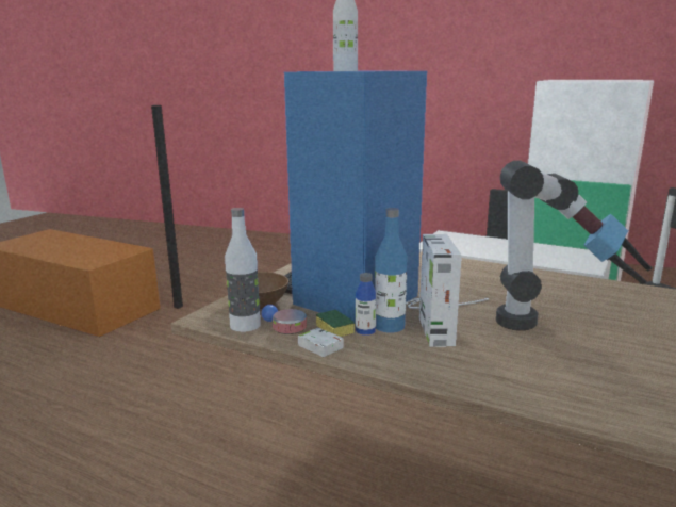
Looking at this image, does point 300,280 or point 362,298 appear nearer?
point 362,298

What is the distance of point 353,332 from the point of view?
1.430 metres

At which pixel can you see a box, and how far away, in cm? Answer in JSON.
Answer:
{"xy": [440, 289], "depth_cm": 131.1}

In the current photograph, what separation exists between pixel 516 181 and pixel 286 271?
82.1 cm

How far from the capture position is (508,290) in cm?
142.6

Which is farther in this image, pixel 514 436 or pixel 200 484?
pixel 514 436

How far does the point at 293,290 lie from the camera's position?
1.594m

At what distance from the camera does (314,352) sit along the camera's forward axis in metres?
1.327

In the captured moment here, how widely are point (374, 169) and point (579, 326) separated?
2.127ft

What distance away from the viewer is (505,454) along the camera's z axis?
2.050 meters

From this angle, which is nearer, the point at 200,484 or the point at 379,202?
the point at 379,202

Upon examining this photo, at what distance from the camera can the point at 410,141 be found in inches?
58.20

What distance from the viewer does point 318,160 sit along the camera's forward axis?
56.19 inches

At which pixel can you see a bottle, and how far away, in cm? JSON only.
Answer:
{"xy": [242, 277], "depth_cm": 140.1}

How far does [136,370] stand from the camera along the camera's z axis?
104.99 inches

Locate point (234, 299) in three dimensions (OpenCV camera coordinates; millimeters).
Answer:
(-251, 113, 1421)

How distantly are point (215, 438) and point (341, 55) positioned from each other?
144.6 centimetres

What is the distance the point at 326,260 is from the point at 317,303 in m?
0.129

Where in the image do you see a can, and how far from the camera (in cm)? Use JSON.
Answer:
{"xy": [290, 322], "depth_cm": 141.3}

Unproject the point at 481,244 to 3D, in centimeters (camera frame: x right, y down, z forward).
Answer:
(66.3, -4.1, 269.6)
